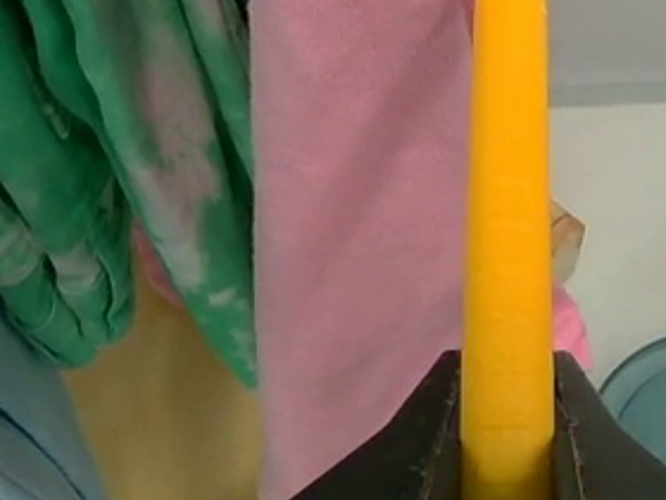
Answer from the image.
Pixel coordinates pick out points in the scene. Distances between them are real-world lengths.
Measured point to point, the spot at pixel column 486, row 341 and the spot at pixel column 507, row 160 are 2.4 centimeters apart.
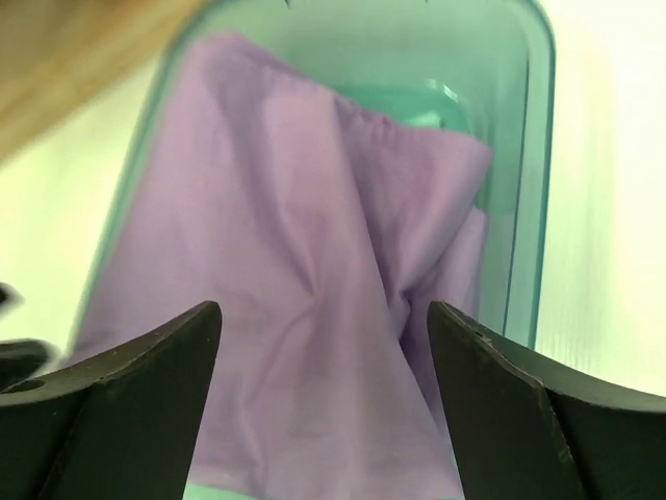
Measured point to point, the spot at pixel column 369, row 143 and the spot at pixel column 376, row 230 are 6.3 centimeters apart.
